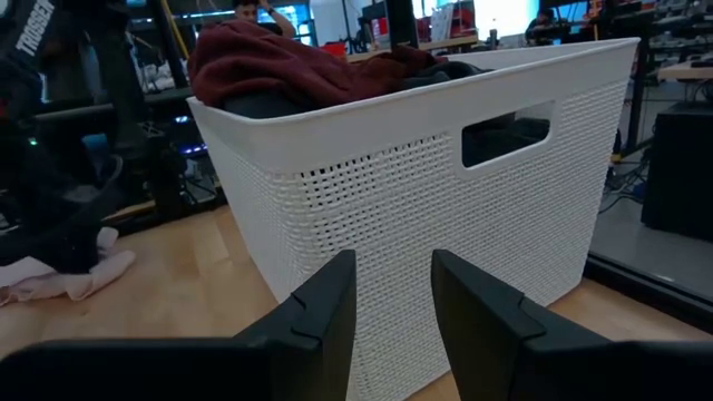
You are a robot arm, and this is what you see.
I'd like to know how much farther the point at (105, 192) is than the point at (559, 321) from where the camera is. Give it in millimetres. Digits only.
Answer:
411
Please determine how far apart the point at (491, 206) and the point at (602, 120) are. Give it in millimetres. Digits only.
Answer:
113
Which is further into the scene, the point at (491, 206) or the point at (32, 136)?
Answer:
point at (32, 136)
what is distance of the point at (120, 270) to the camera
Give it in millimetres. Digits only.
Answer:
517
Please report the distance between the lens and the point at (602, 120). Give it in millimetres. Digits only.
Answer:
262
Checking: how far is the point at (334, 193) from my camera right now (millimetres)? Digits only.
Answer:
179
